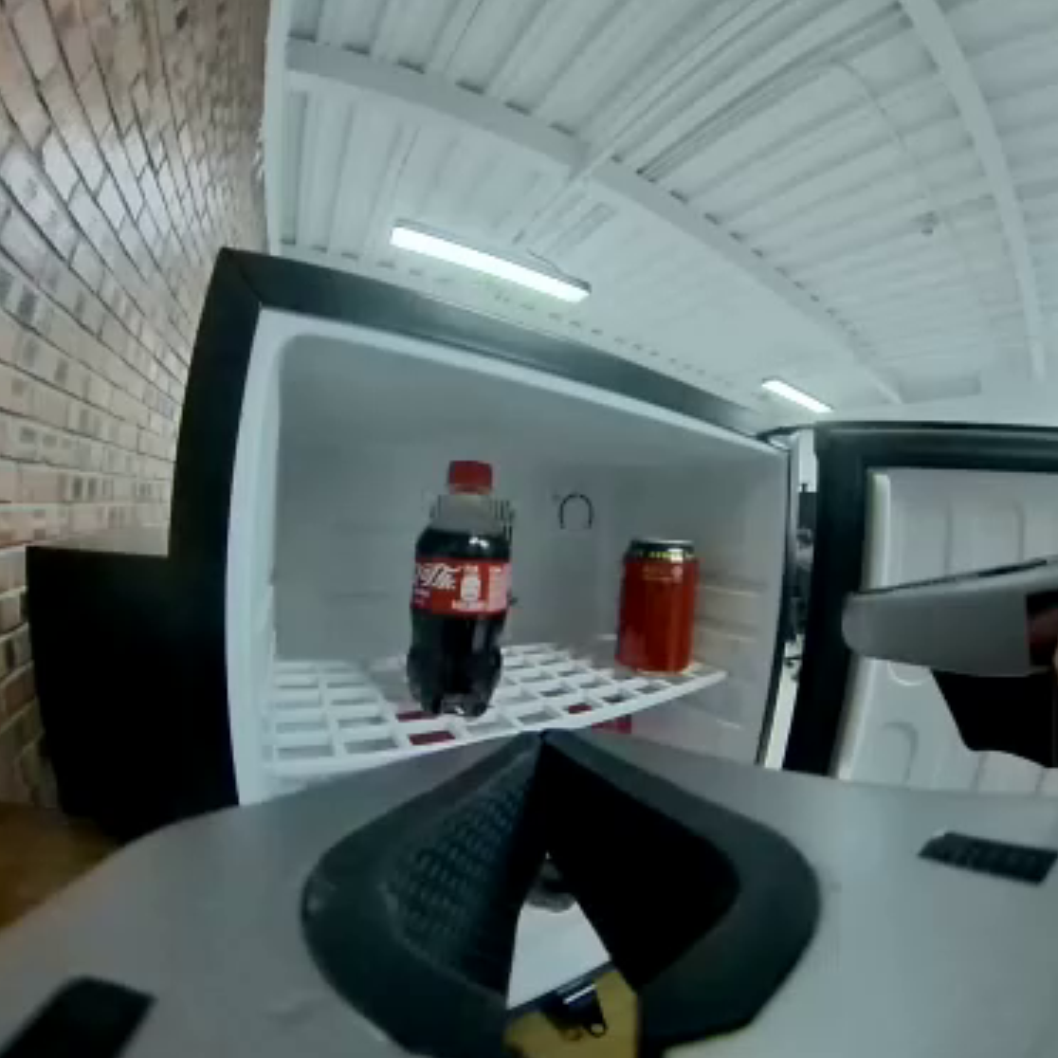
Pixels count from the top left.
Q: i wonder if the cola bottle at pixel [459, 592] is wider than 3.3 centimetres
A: yes
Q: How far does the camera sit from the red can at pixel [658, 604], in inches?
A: roughly 13.1 inches
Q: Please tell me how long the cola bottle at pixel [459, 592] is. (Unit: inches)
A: roughly 5.9 inches
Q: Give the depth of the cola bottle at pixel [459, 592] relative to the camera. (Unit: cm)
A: roughly 24.2 centimetres
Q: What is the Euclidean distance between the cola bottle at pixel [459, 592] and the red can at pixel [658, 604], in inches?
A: roughly 6.7 inches
